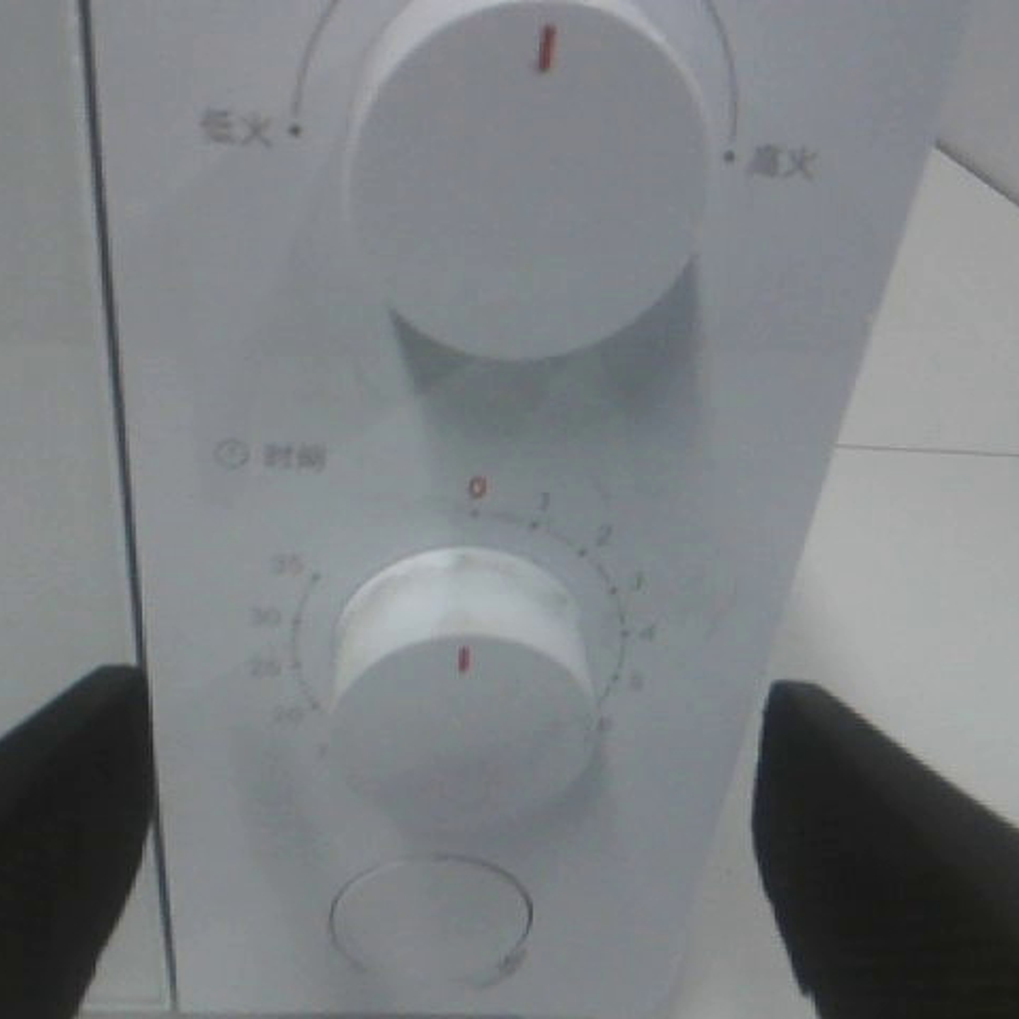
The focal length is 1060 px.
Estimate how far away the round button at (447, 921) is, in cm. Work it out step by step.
Real size ≈ 3.2 cm
Endpoints: (329, 918), (529, 924)
Size in pixels = √((529 − 329)² + (924 − 918)²) = 200 px
Depth = focal length × real size / size in pixels = 1060 × 3.2 / 200 = 17.0 cm
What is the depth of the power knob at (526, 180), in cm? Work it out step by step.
Real size ≈ 3.2 cm
Endpoints: (351, 180), (701, 180)
Size in pixels = 701 − 351 = 350 px
Depth = focal length × real size / size in pixels = 1060 × 3.2 / 350 = 9.7 cm
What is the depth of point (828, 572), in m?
0.35
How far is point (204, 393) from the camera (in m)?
0.12
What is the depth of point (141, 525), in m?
0.13
